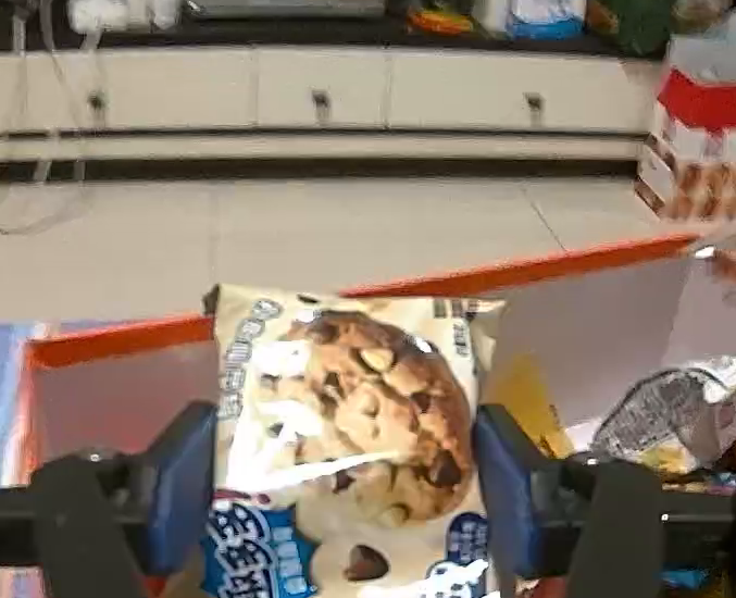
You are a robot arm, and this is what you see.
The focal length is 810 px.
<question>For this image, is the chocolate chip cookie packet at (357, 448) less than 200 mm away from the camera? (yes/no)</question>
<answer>Yes</answer>
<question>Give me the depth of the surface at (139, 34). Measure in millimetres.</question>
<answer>1338 mm</answer>
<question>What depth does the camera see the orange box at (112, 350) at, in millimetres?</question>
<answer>265 mm</answer>
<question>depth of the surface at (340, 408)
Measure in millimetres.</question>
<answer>142 mm</answer>
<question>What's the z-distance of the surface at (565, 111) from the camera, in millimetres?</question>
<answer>1497 mm</answer>
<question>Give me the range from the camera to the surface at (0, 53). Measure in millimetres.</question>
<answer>1294 mm</answer>
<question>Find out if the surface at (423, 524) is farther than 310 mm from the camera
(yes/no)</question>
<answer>No</answer>
